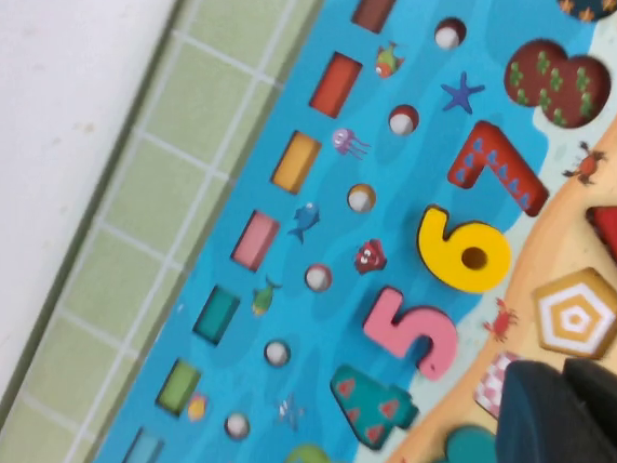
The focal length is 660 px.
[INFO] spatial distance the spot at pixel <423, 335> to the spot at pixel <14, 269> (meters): 0.192
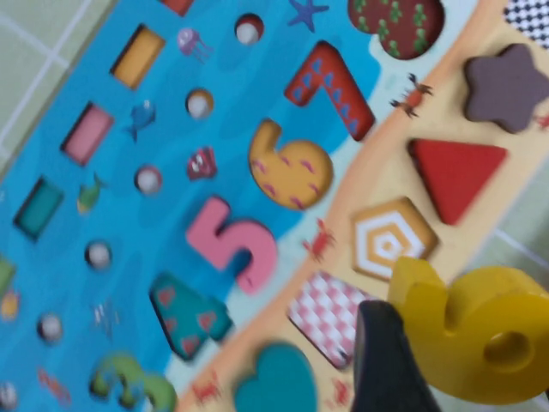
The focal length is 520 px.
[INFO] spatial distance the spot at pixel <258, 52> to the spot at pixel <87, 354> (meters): 0.154
